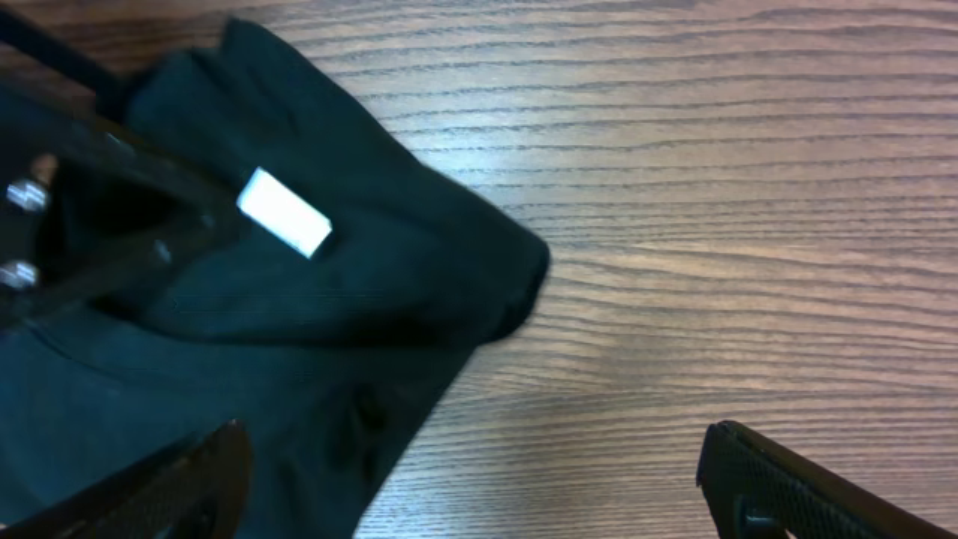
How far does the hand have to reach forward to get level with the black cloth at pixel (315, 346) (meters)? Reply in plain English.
0.117 meters in the pointing direction.
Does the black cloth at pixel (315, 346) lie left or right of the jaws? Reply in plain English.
Left, as far as I can tell.
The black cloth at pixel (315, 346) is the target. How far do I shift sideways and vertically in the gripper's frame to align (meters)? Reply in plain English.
You'd move 0.075 meters left and 0.056 meters down.
